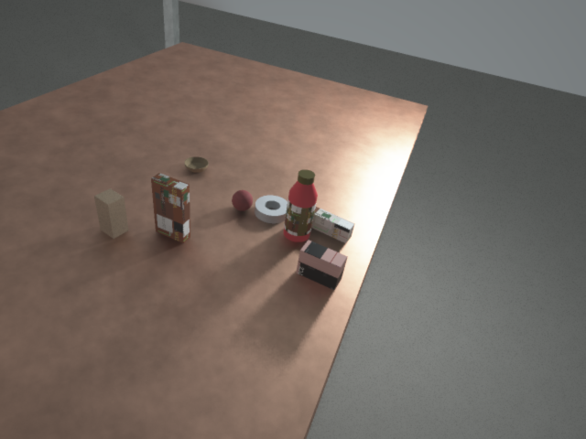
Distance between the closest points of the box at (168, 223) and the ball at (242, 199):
0.11 meters
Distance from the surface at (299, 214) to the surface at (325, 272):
0.12 meters
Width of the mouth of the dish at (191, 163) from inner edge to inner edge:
0.05 meters
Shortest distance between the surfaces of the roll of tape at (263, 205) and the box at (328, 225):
0.04 meters
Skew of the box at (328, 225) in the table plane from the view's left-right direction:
30 degrees
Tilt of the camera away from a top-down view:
53 degrees
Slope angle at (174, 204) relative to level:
90 degrees
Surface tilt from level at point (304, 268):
90 degrees
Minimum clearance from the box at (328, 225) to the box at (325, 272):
0.09 meters
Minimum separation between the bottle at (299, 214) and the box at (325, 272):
0.06 meters
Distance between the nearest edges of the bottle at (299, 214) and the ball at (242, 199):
0.08 meters
